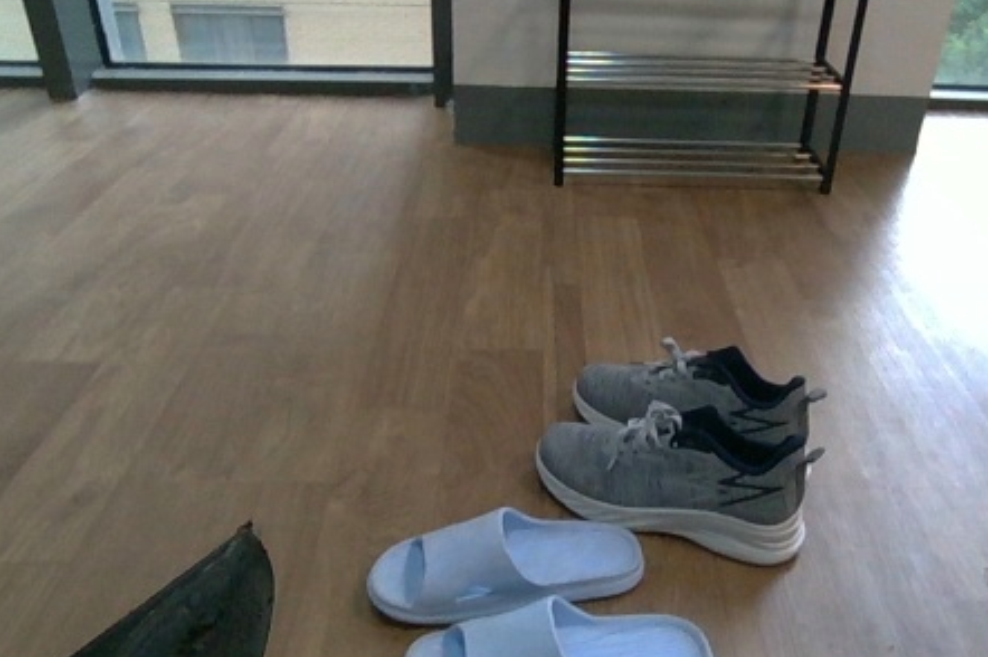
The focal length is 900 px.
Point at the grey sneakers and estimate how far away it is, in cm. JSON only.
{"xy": [676, 465], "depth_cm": 76.7}
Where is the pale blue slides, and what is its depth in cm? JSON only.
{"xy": [504, 564], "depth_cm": 67.8}
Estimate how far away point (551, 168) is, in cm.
159.0
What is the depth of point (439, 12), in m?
1.768
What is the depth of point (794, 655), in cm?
68.6
